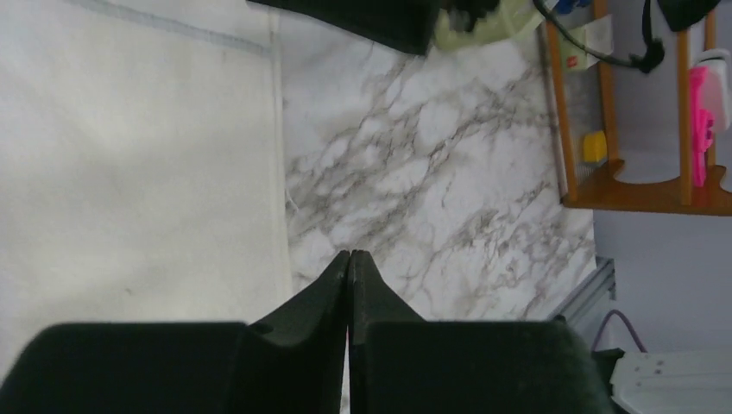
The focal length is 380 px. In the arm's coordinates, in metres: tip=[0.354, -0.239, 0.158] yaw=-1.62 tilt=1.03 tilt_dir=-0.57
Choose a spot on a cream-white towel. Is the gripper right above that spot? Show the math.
Cream-white towel: at (143, 236)
Going straight down, the gripper lands at: (226, 232)
Gap right in the picture ≈ -0.050 m
Gap up in the picture ≈ 0.000 m
Picture right, in the arm's axes = (cos(yaw), sin(yaw)) = (cos(-1.62), sin(-1.62)) = (-0.049, -0.999)
Picture up, in the arm's axes = (-sin(yaw), cos(yaw)) = (0.999, -0.049)
Move = gap right · picture right + gap up · picture up = -0.050 · (-0.049, -0.999) + 0.000 · (0.999, -0.049) = (0.002, 0.050) m
New position = tip + move = (0.354, -0.239) + (0.002, 0.050) = (0.356, -0.189) m
Distance to move = √(0.002² + 0.050²) = 0.050 m
Lined up (within 0.02 m)? 0.050 ≥ 0.02, so no
